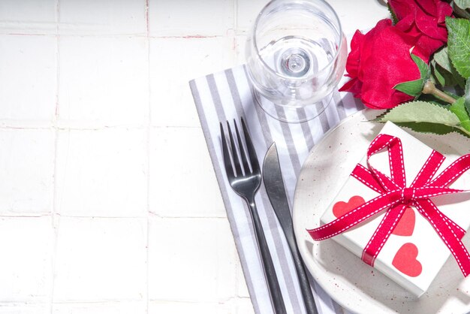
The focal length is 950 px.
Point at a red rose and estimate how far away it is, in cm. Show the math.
Location: (381, 65)
Edges: (369, 107), (391, 21)
Span in the image = sqrt((391 - 369)^2 + (107 - 21)^2) = 89 px
Real span ≈ 7.4 cm
Depth = focal length * real span / span in the image = 950 * 7.4 / 89 = 79.0 cm
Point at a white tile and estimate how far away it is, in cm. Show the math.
Location: (100, 259)
Edges: (55, 269), (145, 250)
Span in the image = sqrt((145 - 55)^2 + (269 - 250)^2) = 92 px
Real span ≈ 8.6 cm
Depth = focal length * real span / span in the image = 950 * 8.6 / 92 = 88.8 cm
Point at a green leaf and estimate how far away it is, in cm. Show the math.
Location: (420, 114)
Edges: (377, 117), (458, 118)
Span in the image = sqrt((458 - 377)^2 + (118 - 117)^2) = 81 px
Real span ≈ 6.6 cm
Depth = focal length * real span / span in the image = 950 * 6.6 / 81 = 77.4 cm
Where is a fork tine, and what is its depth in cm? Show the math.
Location: (226, 154)
Edges: (220, 122), (230, 177)
Span in the image = sqrt((230 - 220)^2 + (177 - 122)^2) = 56 px
Real span ≈ 5.1 cm
Depth = focal length * real span / span in the image = 950 * 5.1 / 56 = 86.5 cm
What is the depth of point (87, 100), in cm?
89.5
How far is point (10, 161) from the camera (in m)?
0.897
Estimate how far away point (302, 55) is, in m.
0.860
